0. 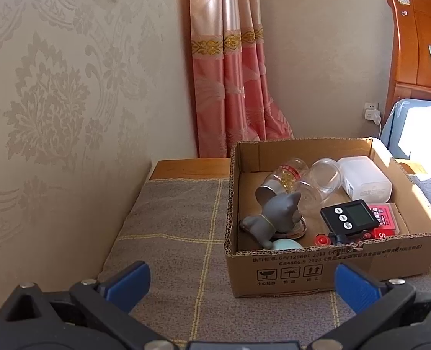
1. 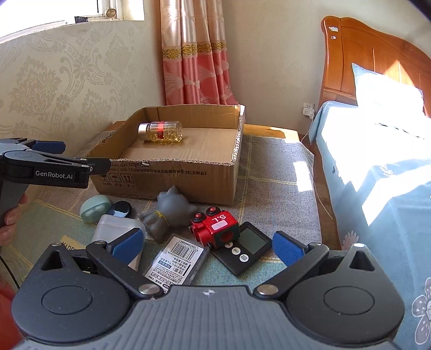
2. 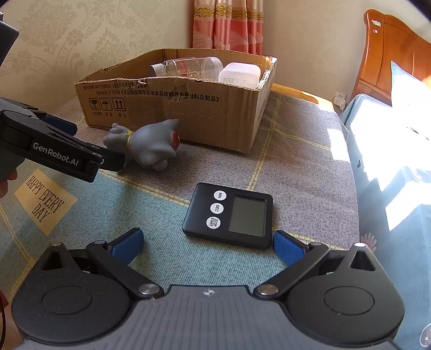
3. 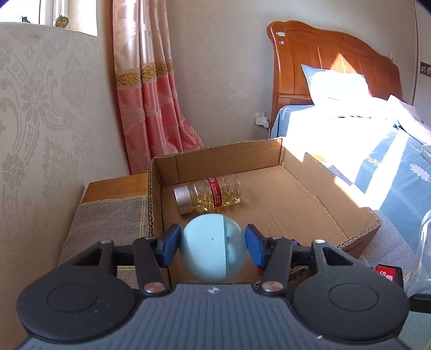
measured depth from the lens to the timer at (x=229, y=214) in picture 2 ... 15.9 centimetres
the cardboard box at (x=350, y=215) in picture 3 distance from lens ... 22.3 centimetres
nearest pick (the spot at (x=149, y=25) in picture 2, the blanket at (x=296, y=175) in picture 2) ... the blanket at (x=296, y=175) in picture 2
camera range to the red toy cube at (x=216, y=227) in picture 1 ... 23.4 centimetres
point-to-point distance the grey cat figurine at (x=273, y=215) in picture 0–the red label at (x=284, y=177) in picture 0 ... 9.4 centimetres
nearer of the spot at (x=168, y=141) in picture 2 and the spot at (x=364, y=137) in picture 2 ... the spot at (x=168, y=141) in picture 2
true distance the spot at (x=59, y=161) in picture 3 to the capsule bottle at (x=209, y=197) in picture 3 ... 28.6 centimetres
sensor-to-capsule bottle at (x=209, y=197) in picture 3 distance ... 26.9 centimetres
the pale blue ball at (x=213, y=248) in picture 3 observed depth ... 12.2 centimetres
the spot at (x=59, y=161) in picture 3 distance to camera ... 29.1 centimetres
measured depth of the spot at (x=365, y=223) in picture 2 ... 53.9 centimetres
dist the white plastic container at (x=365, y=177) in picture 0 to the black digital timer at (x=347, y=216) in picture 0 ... 7.7 centimetres
